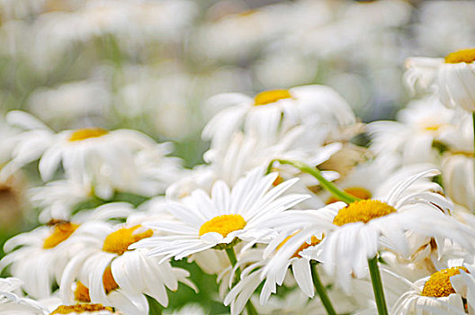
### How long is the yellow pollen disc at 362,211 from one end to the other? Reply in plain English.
0.021 metres end to end.

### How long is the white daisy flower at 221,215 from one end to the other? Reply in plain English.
0.072 metres end to end.

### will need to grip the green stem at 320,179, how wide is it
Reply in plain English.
I'd estimate 0.004 metres.

